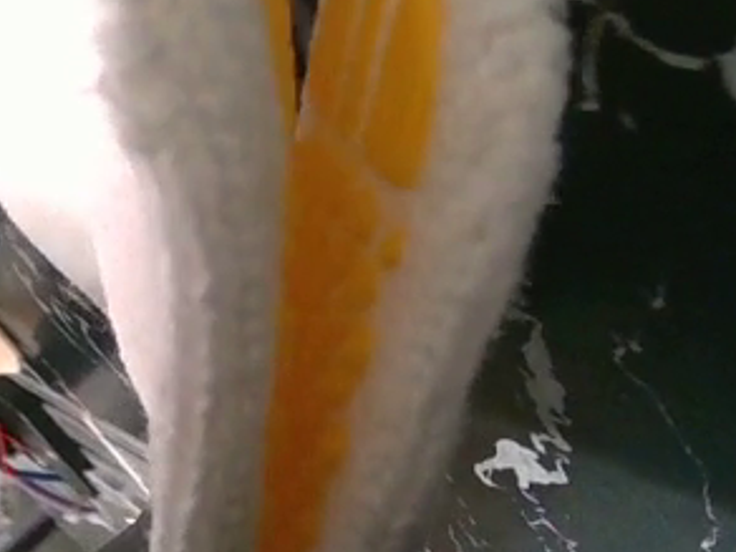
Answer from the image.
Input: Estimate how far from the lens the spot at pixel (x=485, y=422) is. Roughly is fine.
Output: 14 cm
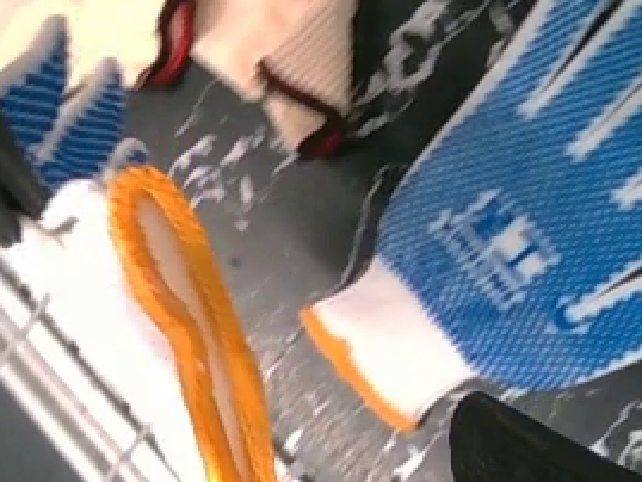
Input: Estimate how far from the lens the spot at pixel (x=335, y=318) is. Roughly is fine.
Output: 43 cm
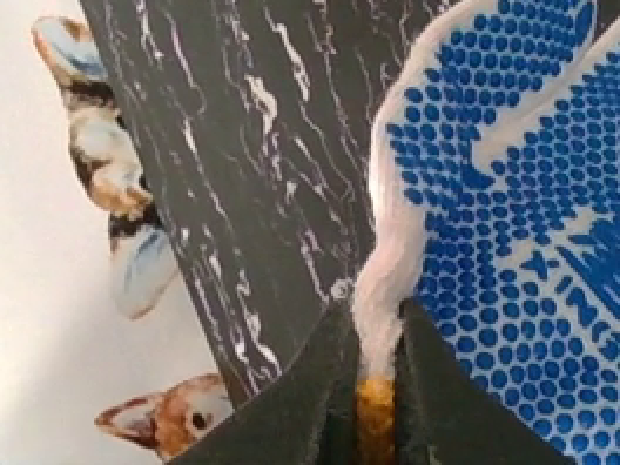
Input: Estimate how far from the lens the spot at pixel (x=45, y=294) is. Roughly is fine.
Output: 85 cm
